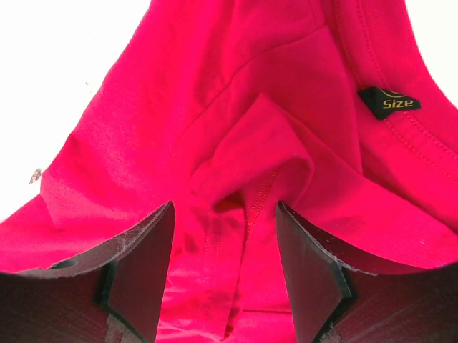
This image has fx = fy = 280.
<question>If I wanted my jaws lined up with the black neck label, how far would I slide sideways in cm? Reply in plain English.</question>
<answer>Roughly 6.8 cm to the right for the black neck label.</answer>
<question>how far is the red cloth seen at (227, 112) off the gripper centerline, left or right in cm? Tell me briefly.</question>
<answer>0.2 cm to the right, more or less.</answer>
<question>What depth would a depth sensor at the camera report for the black neck label in cm? Tell me briefly.</question>
<answer>Close to 11.8 cm.</answer>
<question>Advance the TCP 6 cm along its approach direction: would it remain short of the red cloth? Reply YES or NO.</question>
<answer>NO</answer>
